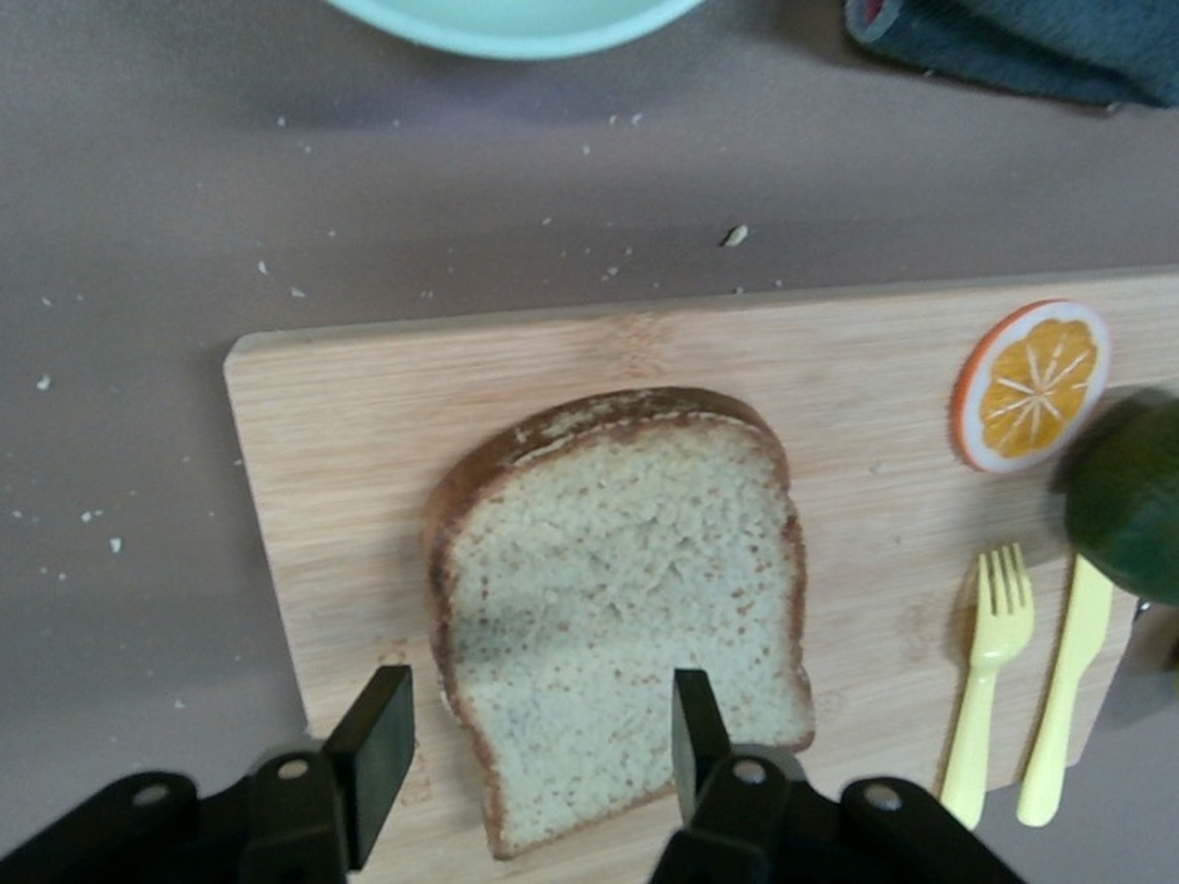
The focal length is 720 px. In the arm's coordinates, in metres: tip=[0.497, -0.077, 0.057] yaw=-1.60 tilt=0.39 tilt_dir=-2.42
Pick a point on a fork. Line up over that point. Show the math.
Fork: pixel (988, 680)
Where the gripper would land: (521, 627)
Error right in the picture ≈ 0.186 m
Error up in the picture ≈ -0.078 m
Picture right, in the arm's axes = (cos(yaw), sin(yaw)) = (cos(-1.60), sin(-1.60)) = (-0.029, -1.000)
Picture up, in the arm's axes = (-sin(yaw), cos(yaw)) = (1.000, -0.029)
Move = error right × picture right + error up × picture up = 0.186 × (-0.029, -1.000) + (-0.078) × (1.000, -0.029) = (-0.083, -0.184) m
Goal = tip + move = (0.497, -0.077) + (-0.083, -0.184) = (0.414, -0.261) m
Distance to move = √((-0.083)² + (-0.184)²) = 0.202 m
Lined up to begin with (within 0.02 m)? 0.202 ≥ 0.02, so no
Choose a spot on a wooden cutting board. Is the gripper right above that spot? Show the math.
Wooden cutting board: pixel (608, 369)
Where the gripper would land: (521, 627)
Error right in the picture ≈ 0.030 m
Error up in the picture ≈ 0.065 m
Picture right, in the arm's axes = (cos(yaw), sin(yaw)) = (cos(-1.60), sin(-1.60)) = (-0.029, -1.000)
Picture up, in the arm's axes = (-sin(yaw), cos(yaw)) = (1.000, -0.029)
Move = error right × picture right + error up × picture up = 0.030 × (-0.029, -1.000) + 0.065 × (1.000, -0.029) = (0.064, -0.032) m
Goal = tip + move = (0.497, -0.077) + (0.064, -0.032) = (0.561, -0.109) m
Distance to move = √(0.064² + (-0.032)²) = 0.072 m
Lined up (within 0.02 m)? 0.072 ≥ 0.02, so no
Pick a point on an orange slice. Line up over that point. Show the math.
Orange slice: pixel (1034, 383)
Where the gripper would land: (521, 627)
Error right in the picture ≈ 0.170 m
Error up in the picture ≈ 0.048 m
Picture right, in the arm's axes = (cos(yaw), sin(yaw)) = (cos(-1.60), sin(-1.60)) = (-0.029, -1.000)
Picture up, in the arm's axes = (-sin(yaw), cos(yaw)) = (1.000, -0.029)
Move = error right × picture right + error up × picture up = 0.170 × (-0.029, -1.000) + 0.048 × (1.000, -0.029) = (0.043, -0.171) m
Goal = tip + move = (0.497, -0.077) + (0.043, -0.171) = (0.540, -0.248) m
Distance to move = √(0.043² + (-0.171)²) = 0.176 m
Lined up to begin with (within 0.02 m)? 0.176 ≥ 0.02, so no
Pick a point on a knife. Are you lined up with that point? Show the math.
Knife: pixel (1065, 686)
Where the gripper would land: (521, 627)
Error right in the picture ≈ 0.231 m
Error up in the picture ≈ -0.093 m
Picture right, in the arm's axes = (cos(yaw), sin(yaw)) = (cos(-1.60), sin(-1.60)) = (-0.029, -1.000)
Picture up, in the arm's axes = (-sin(yaw), cos(yaw)) = (1.000, -0.029)
Move = error right × picture right + error up × picture up = 0.231 × (-0.029, -1.000) + (-0.093) × (1.000, -0.029) = (-0.100, -0.228) m
Goal = tip + move = (0.497, -0.077) + (-0.100, -0.228) = (0.397, -0.305) m
Distance to move = √((-0.100)² + (-0.228)²) = 0.249 m
Lined up (within 0.02 m)? 0.249 ≥ 0.02, so no
